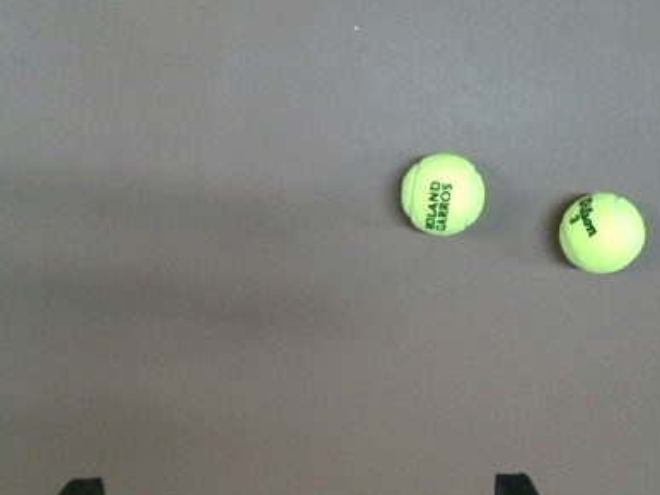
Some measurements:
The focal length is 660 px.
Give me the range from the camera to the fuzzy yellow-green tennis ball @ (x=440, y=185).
52.6cm.
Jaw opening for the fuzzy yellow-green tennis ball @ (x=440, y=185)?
6.6cm.
